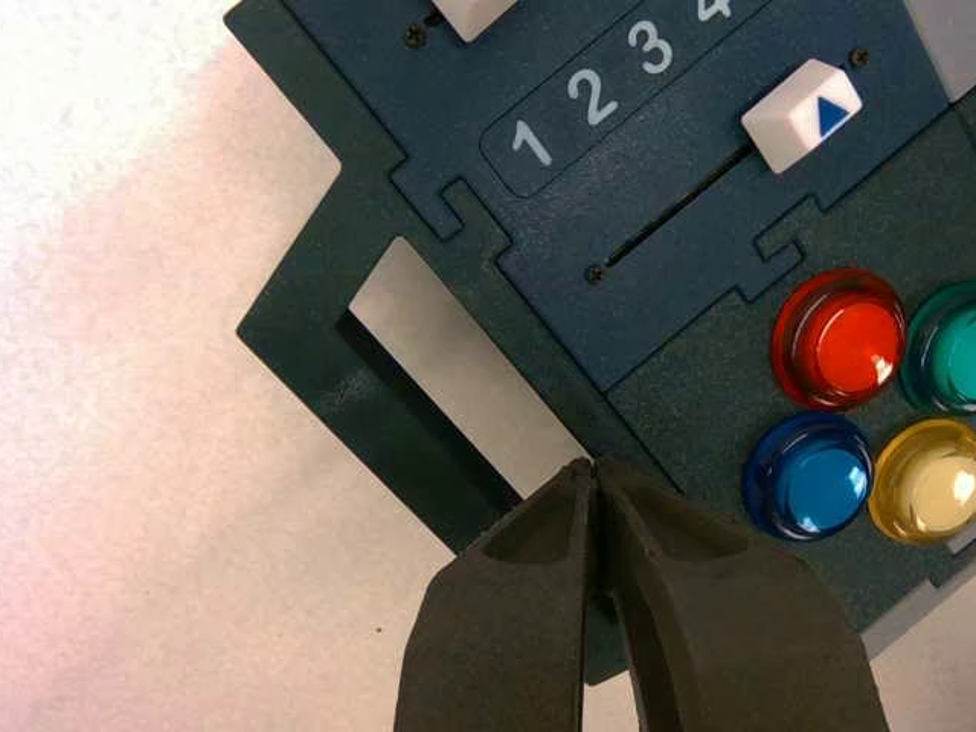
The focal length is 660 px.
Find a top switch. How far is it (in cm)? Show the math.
Position in the image: (810, 105)
Opposite edges: (779, 86), (824, 140)
Size in pixels = √((824 - 779)² + (140 - 86)²) = 70 px
Real size ≈ 1.4 cm
Distance = focal length · real size / size in pixels = 660 · 1.4 / 70 = 13.2 cm
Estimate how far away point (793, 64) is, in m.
0.134
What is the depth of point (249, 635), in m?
0.234
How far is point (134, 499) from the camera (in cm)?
21.5
